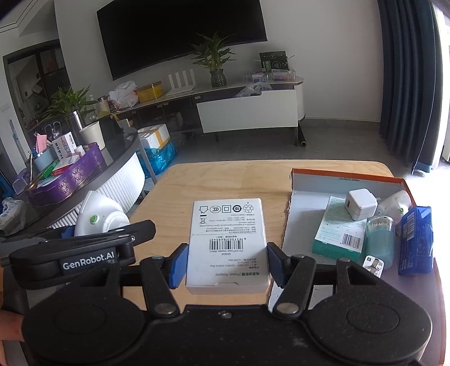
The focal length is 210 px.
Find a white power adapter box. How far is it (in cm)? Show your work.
Location: (227, 260)
Edge pixels: (189, 248), (266, 245)
Size in pixels = sqrt((266 - 189)**2 + (248 - 245)**2) = 77 px
Real size ~ 4.8 cm
Depth = focal length * real size / size in pixels = 210 * 4.8 / 77 = 13.1 cm
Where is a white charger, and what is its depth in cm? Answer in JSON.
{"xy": [361, 203], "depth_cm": 24.8}
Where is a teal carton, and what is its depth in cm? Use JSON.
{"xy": [339, 236], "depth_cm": 25.0}
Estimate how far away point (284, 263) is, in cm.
9.8
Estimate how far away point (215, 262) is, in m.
0.121
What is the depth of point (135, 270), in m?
0.086
